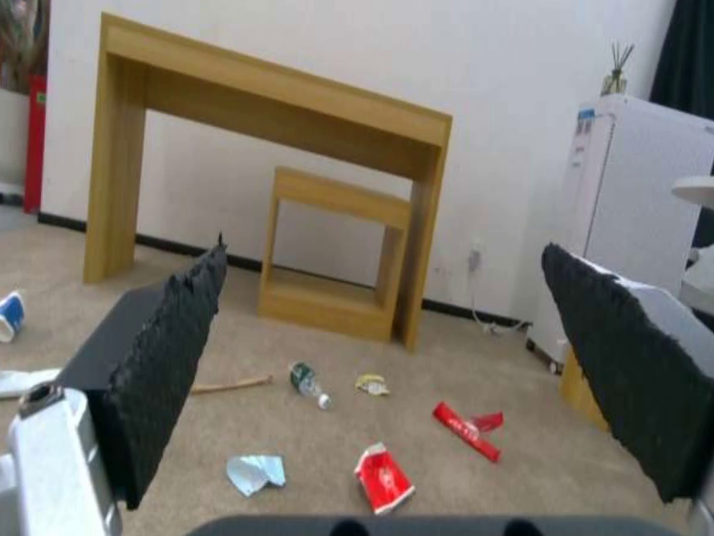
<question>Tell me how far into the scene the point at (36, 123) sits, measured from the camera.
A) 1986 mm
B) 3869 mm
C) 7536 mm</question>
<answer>A</answer>
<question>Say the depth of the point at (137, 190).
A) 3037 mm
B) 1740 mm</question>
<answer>B</answer>
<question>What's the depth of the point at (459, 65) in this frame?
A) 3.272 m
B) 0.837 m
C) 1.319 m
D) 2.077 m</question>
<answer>D</answer>
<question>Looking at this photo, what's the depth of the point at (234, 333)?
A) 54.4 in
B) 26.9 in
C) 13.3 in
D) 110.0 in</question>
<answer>A</answer>
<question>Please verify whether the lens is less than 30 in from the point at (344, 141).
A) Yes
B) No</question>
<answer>B</answer>
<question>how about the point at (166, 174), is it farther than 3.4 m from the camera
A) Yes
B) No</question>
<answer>B</answer>
